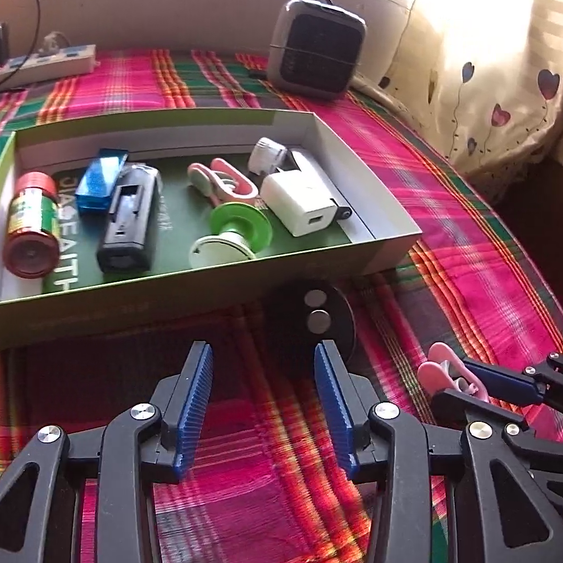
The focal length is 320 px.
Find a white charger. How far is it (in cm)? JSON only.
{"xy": [303, 207], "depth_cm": 18.6}
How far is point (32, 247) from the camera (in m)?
0.123
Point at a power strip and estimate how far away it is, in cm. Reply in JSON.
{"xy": [74, 60], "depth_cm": 29.7}
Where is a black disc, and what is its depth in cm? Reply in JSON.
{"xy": [307, 313], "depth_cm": 14.5}
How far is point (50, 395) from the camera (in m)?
0.108
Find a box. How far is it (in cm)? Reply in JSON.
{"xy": [13, 311], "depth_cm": 9.5}
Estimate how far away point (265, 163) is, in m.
0.215
